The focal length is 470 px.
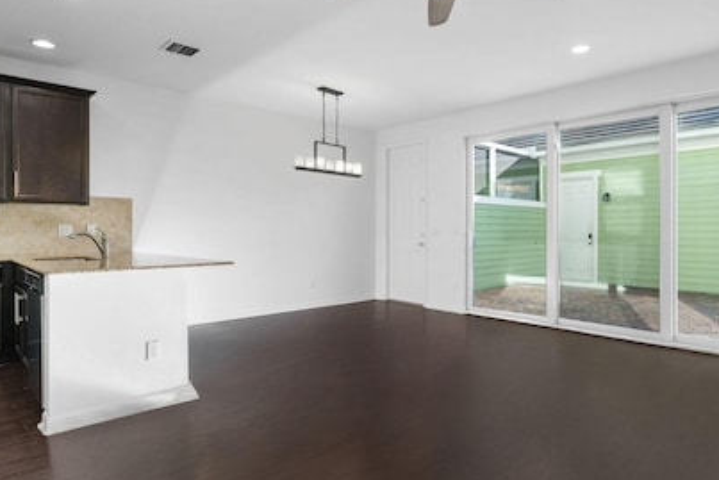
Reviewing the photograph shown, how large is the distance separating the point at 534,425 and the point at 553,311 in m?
2.88

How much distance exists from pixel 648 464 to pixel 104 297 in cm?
321

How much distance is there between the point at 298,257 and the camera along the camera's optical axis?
6.65 metres

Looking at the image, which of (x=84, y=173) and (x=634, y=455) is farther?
(x=84, y=173)

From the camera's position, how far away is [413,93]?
5.40 metres

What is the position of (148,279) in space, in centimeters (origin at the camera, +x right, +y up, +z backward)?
(-138, -25, -319)

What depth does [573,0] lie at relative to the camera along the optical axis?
311cm

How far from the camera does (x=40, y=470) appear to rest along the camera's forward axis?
242cm

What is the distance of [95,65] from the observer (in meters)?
4.59

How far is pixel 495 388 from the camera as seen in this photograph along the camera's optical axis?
11.3ft

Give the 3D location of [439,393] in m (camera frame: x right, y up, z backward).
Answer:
(0.58, -1.08, -3.35)

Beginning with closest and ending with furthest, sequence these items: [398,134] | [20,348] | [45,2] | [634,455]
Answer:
[634,455] < [45,2] < [20,348] < [398,134]

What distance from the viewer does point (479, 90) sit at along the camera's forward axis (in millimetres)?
5250

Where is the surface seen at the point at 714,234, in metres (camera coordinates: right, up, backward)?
(3.32, 0.05, -4.24)

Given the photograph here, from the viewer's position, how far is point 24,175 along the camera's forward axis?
4.25m

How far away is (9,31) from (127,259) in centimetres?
206

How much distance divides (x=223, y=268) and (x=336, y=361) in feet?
7.62

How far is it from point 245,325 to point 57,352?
9.08 feet

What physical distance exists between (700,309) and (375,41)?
3.95 m

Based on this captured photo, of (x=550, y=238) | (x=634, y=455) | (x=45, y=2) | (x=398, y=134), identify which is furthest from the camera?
(x=398, y=134)

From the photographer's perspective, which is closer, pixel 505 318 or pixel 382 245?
pixel 505 318

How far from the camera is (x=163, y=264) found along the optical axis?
316 centimetres

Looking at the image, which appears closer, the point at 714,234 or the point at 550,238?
the point at 714,234
